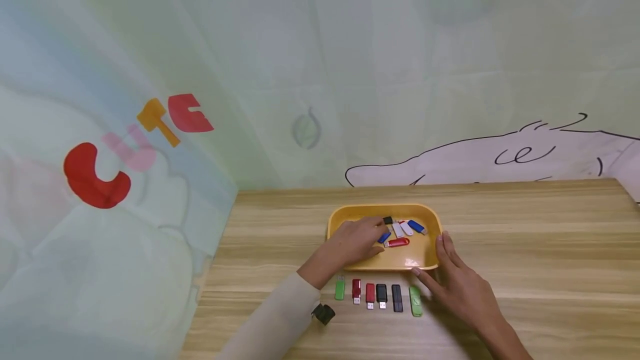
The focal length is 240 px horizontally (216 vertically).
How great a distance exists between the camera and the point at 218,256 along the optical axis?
59.8 cm

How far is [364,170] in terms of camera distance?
0.632m

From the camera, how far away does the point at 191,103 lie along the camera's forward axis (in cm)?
47.4

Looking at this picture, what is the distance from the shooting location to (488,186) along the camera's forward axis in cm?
64.0

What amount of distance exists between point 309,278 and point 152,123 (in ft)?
1.325

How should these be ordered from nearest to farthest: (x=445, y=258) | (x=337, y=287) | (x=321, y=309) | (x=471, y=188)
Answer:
(x=321, y=309), (x=445, y=258), (x=337, y=287), (x=471, y=188)

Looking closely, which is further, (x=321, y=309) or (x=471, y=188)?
(x=471, y=188)

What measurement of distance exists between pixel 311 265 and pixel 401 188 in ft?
1.199

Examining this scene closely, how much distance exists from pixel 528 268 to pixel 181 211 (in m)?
0.727

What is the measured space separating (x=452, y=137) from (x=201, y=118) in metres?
0.524

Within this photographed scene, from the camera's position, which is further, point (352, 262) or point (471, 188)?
point (471, 188)

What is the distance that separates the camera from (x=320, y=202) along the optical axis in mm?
658

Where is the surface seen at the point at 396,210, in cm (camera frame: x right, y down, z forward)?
(16.4, 8.3, 60.0)

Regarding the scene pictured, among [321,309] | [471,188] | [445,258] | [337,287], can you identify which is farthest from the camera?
[471,188]

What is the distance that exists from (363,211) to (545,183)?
48.3 centimetres

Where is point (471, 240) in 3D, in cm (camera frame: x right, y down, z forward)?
(32.2, 15.2, 55.6)

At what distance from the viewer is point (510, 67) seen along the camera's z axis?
39.2 cm

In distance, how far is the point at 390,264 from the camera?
27.98 inches

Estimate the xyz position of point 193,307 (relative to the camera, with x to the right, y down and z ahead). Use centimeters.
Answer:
(-29.1, 30.2, 52.3)

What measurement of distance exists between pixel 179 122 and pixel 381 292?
566mm

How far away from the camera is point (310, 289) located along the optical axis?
1.279 ft

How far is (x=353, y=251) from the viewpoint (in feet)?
1.425
